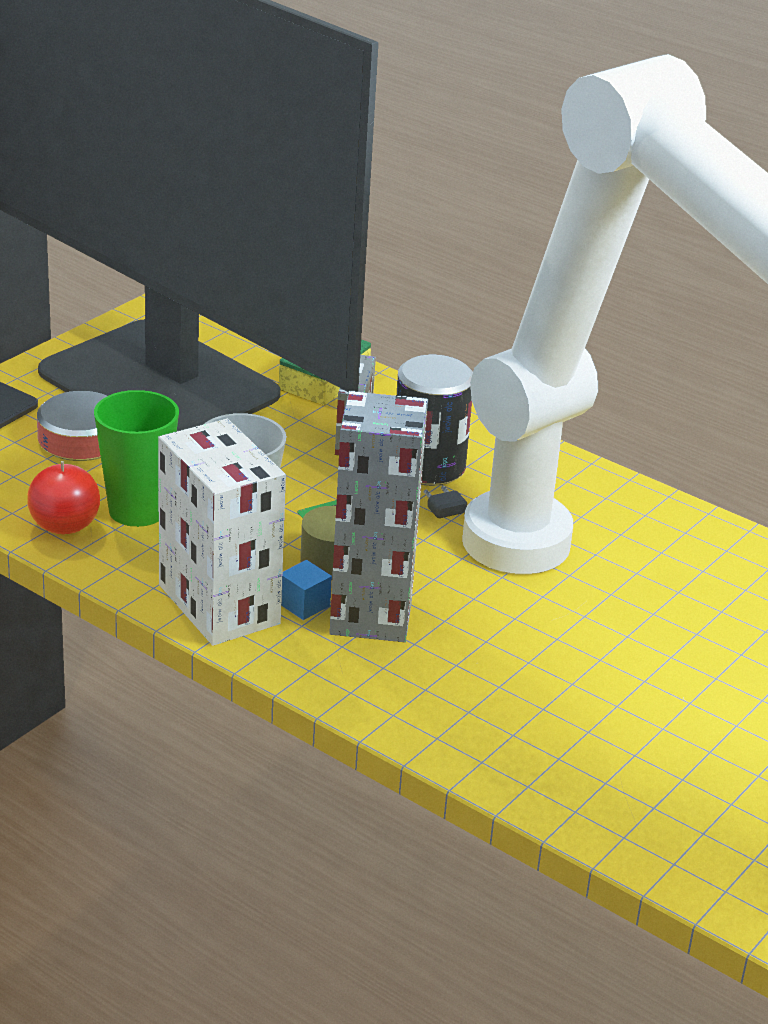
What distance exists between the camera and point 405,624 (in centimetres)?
172.4

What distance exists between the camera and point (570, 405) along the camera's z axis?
176.0 cm

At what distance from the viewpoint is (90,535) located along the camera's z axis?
1845 mm

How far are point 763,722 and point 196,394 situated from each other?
0.70 metres

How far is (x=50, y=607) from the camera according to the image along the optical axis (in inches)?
106.71

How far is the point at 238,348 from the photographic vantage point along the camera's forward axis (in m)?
2.16

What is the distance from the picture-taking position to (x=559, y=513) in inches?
73.13

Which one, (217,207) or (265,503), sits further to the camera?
(217,207)

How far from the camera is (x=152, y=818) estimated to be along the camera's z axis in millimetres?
2646

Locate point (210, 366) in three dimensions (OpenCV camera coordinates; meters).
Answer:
(-0.183, -0.154, 2.101)

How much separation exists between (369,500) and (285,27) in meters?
0.43

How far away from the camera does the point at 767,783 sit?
1607 mm

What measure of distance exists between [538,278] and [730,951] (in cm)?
58.3

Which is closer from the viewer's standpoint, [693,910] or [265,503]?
[693,910]

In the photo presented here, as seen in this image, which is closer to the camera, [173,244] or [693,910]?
[693,910]

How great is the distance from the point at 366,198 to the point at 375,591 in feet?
1.15

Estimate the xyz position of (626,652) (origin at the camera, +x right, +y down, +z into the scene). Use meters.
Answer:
(0.212, 0.123, 1.742)

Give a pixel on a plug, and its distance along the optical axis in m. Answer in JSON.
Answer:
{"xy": [446, 503], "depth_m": 1.896}
